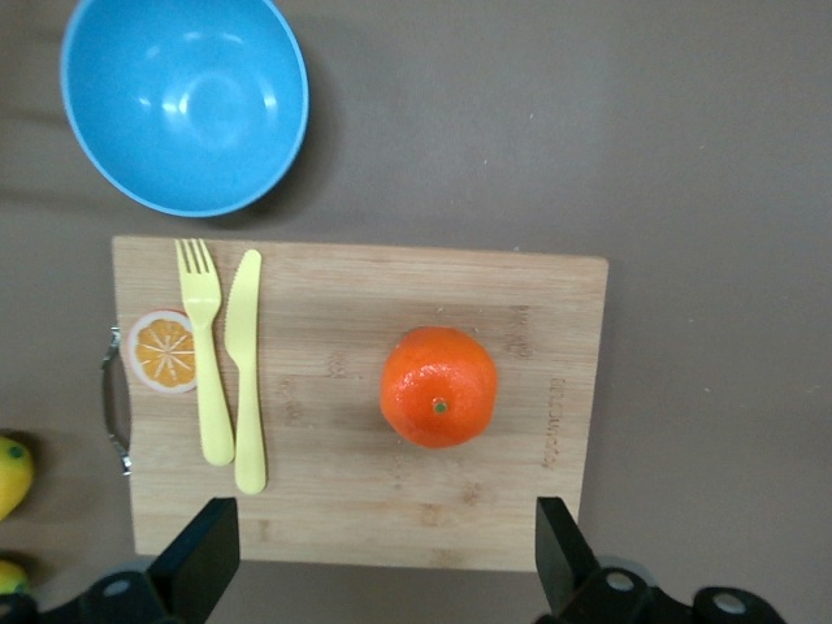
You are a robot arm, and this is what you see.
Input: left or right for the orange
Answer in a sentence.
Output: I'd say right.
Input: I'd like to know the vertical offset, gripper frame, from my fingers' line to the orange. Tell me briefly.
Output: Roughly 1.0 centimetres up.
Input: Is the orange beyond where the jaws end up after a 8 centimetres advance along their pointing direction? Answer yes or no.
Output: Yes
